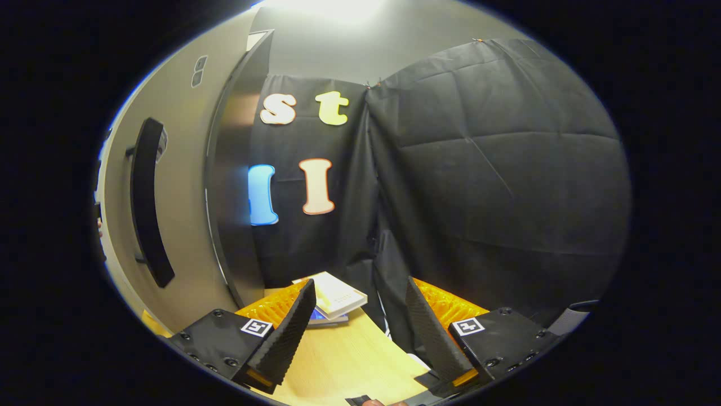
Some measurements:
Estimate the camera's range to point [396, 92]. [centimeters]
Looks like 70.4 cm.

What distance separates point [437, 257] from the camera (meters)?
That's 0.618 m.

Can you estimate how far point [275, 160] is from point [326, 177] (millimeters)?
About 266 mm, straight-line.

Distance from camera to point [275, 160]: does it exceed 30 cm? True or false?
True

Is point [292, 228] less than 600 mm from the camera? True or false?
False

